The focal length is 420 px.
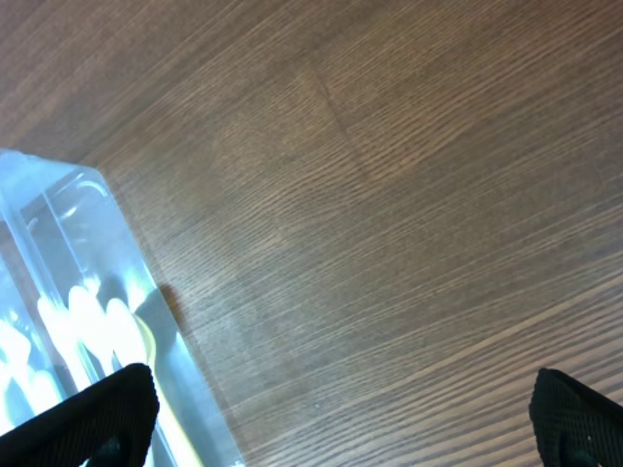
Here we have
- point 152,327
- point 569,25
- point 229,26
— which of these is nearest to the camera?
point 569,25

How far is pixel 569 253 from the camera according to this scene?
0.242 meters

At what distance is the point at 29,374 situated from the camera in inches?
15.26

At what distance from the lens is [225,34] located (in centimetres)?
31.3

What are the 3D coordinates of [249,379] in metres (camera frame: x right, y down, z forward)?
(-0.045, 0.108, 0.317)

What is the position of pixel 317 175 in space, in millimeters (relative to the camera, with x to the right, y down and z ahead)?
(5, -40, 293)

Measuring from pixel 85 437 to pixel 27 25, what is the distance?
0.422 metres

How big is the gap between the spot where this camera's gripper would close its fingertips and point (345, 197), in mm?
202

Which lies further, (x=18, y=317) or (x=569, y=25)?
(x=18, y=317)

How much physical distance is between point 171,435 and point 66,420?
30.6 cm

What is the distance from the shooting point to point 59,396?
1.238ft

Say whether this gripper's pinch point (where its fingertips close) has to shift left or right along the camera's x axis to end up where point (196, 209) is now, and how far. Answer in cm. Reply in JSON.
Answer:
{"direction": "left", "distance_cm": 9.3}

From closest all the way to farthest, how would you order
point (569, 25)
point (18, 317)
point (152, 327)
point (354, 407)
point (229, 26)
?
point (569, 25)
point (354, 407)
point (229, 26)
point (152, 327)
point (18, 317)

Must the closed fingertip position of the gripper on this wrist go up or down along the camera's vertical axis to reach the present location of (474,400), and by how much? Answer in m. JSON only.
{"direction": "down", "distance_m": 0.073}

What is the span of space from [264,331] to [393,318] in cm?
9.6

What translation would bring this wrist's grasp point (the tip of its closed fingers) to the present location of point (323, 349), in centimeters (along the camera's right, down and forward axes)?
(0.2, 4.7, 20.2)

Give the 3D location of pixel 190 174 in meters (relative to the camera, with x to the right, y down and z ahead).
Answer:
(-0.091, -0.045, 0.327)

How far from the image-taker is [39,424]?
2.68 inches

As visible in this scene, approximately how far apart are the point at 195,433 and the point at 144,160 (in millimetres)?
217

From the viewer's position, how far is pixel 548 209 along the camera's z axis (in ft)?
0.804

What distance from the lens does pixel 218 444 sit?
32.6 cm

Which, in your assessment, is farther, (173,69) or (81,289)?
(81,289)

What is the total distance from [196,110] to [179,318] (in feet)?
0.524

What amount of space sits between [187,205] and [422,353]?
20.3 cm

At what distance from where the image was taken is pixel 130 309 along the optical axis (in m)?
0.346

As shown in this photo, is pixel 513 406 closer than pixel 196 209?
Yes

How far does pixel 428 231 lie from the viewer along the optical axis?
0.269 metres
